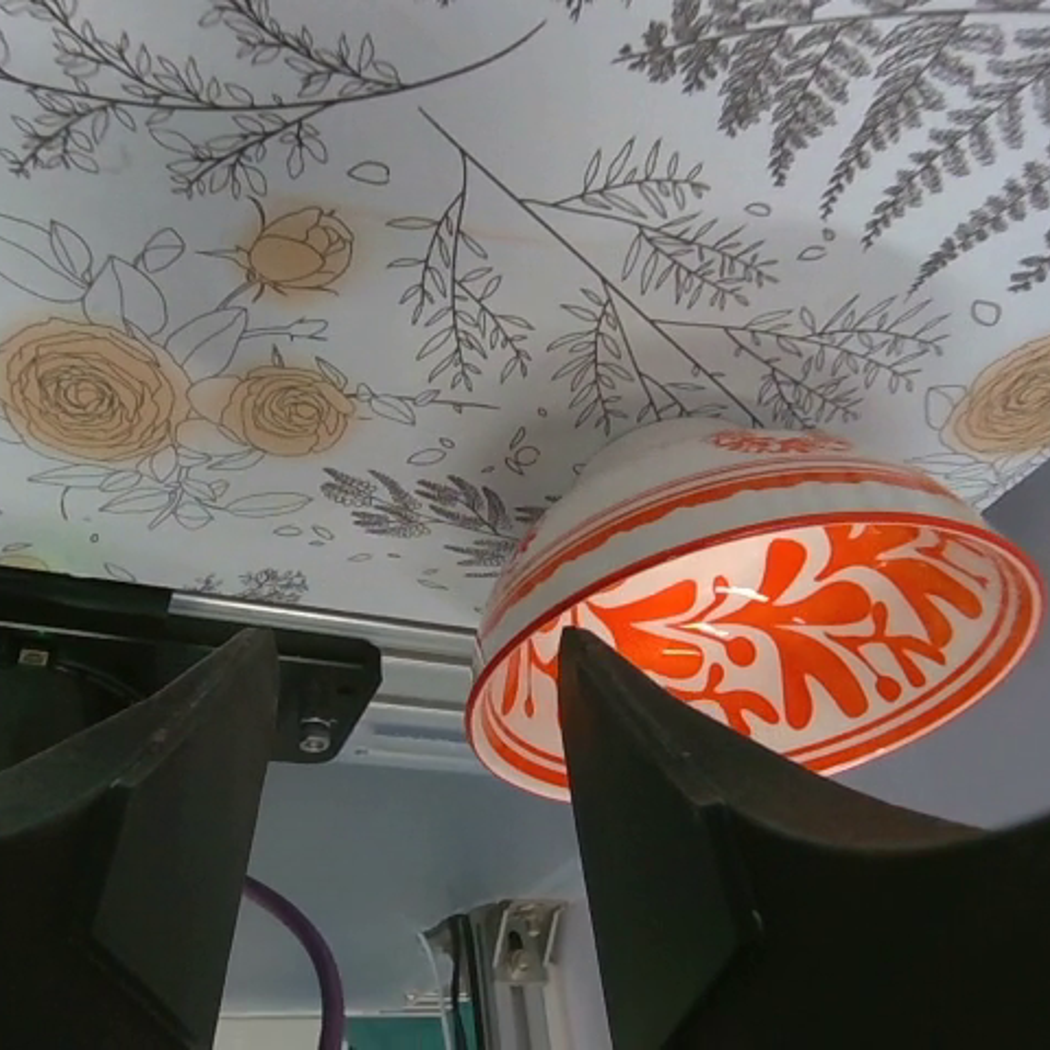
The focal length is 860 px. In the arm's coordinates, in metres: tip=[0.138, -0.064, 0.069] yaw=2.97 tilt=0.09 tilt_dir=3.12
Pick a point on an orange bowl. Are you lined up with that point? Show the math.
Orange bowl: pixel (751, 615)
Where the gripper would land: (393, 410)
Gap right in the image ≈ 0.092 m
Gap up in the image ≈ -0.060 m
Image right, in the arm's axes = (cos(yaw), sin(yaw)) = (cos(2.97), sin(2.97)) = (-0.985, 0.171)
Image up, in the arm's axes = (-sin(yaw), cos(yaw)) = (-0.171, -0.985)
Move = gap right * image right + gap up * image up = 0.092 * (-0.985, 0.171) + (-0.060) * (-0.171, -0.985) = (-0.080, 0.075) m
Target = tip + move = (0.138, -0.064) + (-0.080, 0.075) = (0.058, 0.011) m
Length of the move = sqrt((-0.080)^2 + 0.075^2) = 0.110 m
Lined up (within 0.02 m)? 0.110 >= 0.02, so no
